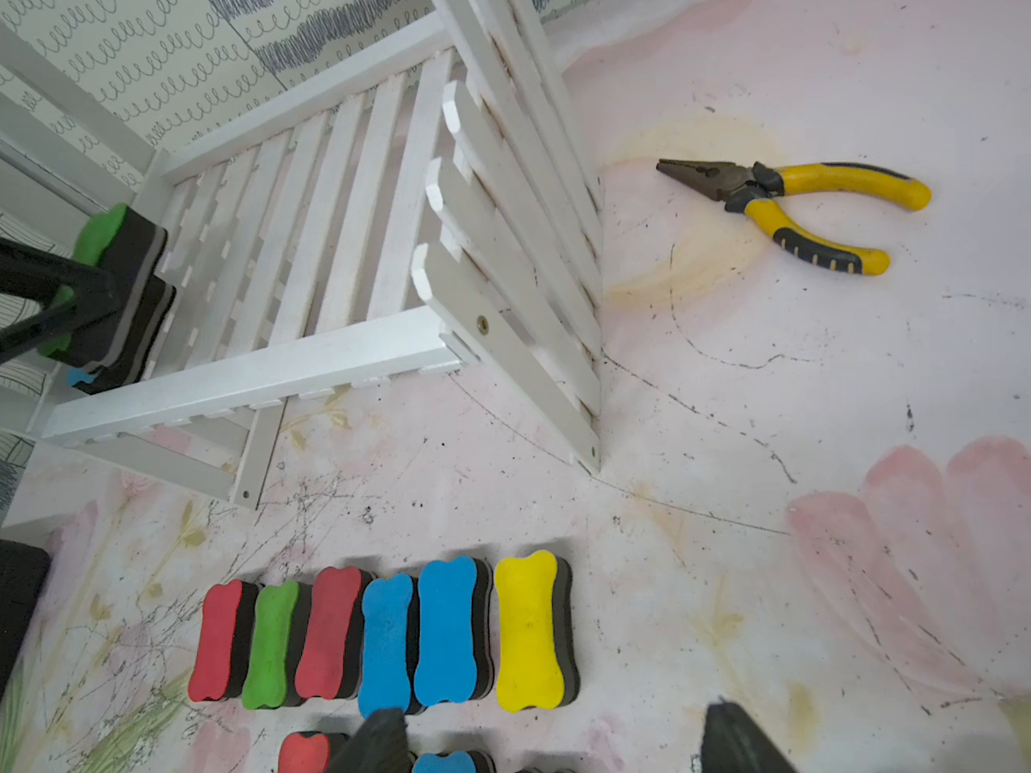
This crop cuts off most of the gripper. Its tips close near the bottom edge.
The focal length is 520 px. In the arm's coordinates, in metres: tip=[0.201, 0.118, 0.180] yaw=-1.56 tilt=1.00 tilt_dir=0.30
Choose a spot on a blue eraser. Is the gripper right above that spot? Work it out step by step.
Blue eraser: pixel (455, 670)
Spot straight below the gripper: (705, 729)
Gap right in the image ≈ -0.122 m
Gap up in the image ≈ 0.024 m
Image right, in the arm's axes = (cos(yaw), sin(yaw)) = (cos(-1.56), sin(-1.56)) = (0.011, -1.000)
Image up, in the arm's axes = (-sin(yaw), cos(yaw)) = (1.000, 0.011)
Move = gap right × image right + gap up × image up = -0.122 × (0.011, -1.000) + 0.024 × (1.000, 0.011) = (0.023, 0.122) m
New position = tip + move = (0.201, 0.118) + (0.023, 0.122) = (0.224, 0.240) m
Length of the move = √(0.023² + 0.122²) = 0.124 m
Lined up (within 0.02 m)? 0.124 ≥ 0.02, so no
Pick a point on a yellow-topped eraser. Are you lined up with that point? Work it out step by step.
Yellow-topped eraser: pixel (533, 583)
Spot straight below the gripper: (705, 729)
Gap right in the image ≈ -0.076 m
Gap up in the image ≈ 0.062 m
Image right, in the arm's axes = (cos(yaw), sin(yaw)) = (cos(-1.56), sin(-1.56)) = (0.011, -1.000)
Image up, in the arm's axes = (-sin(yaw), cos(yaw)) = (1.000, 0.011)
Move = gap right × image right + gap up × image up = -0.076 × (0.011, -1.000) + 0.062 × (1.000, 0.011) = (0.061, 0.077) m
New position = tip + move = (0.201, 0.118) + (0.061, 0.077) = (0.262, 0.195) m
Length of the move = √(0.061² + 0.077²) = 0.098 m
Lined up (within 0.02 m)? 0.098 ≥ 0.02, so no
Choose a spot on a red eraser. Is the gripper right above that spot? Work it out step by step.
Red eraser: pixel (221, 667)
Spot straight below the gripper: (705, 729)
Gap right in the image ≈ -0.303 m
Gap up in the image ≈ 0.030 m
Image right, in the arm's axes = (cos(yaw), sin(yaw)) = (cos(-1.56), sin(-1.56)) = (0.011, -1.000)
Image up, in the arm's axes = (-sin(yaw), cos(yaw)) = (1.000, 0.011)
Move = gap right × image right + gap up × image up = -0.303 × (0.011, -1.000) + 0.030 × (1.000, 0.011) = (0.027, 0.303) m
New position = tip + move = (0.201, 0.118) + (0.027, 0.303) = (0.228, 0.421) m
Length of the move = √(0.027² + 0.303²) = 0.304 m
Lined up (within 0.02 m)? 0.304 ≥ 0.02, so no
